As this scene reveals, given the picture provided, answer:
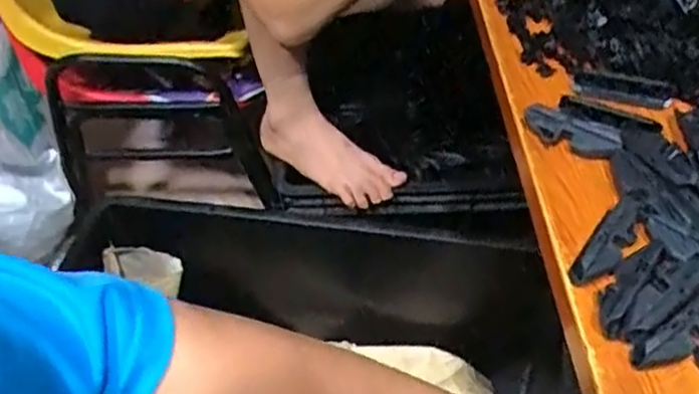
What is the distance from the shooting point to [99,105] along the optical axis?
1.061 m

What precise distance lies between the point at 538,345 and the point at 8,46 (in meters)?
0.901

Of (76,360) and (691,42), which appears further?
(691,42)

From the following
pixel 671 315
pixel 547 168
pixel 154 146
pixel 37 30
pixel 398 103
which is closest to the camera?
pixel 671 315

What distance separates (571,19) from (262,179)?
795 mm

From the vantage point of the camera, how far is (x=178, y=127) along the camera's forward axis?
1.114 m

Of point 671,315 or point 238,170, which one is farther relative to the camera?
point 238,170

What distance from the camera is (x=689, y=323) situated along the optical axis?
40.7 cm

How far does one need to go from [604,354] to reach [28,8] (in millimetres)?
914

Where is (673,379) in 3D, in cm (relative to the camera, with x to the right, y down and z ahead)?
(18.2, 10.2, 40.1)

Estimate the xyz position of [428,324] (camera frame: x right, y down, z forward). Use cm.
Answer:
(11.8, 19.1, 107.2)

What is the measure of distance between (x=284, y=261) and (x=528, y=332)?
0.405 metres

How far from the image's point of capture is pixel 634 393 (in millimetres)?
398

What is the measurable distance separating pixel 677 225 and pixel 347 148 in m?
0.527

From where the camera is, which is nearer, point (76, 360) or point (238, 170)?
point (76, 360)

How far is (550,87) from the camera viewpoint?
58.5cm

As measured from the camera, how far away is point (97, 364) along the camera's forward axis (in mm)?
276

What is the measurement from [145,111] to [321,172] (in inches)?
12.53

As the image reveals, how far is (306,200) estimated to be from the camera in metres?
0.932

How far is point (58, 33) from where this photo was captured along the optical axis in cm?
97.6

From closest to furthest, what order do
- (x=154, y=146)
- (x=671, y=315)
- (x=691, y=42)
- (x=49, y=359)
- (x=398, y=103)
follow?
(x=49, y=359), (x=671, y=315), (x=691, y=42), (x=154, y=146), (x=398, y=103)

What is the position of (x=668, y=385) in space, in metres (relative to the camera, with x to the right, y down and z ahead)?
(0.178, 0.105, 0.398)

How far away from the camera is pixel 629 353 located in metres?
0.410
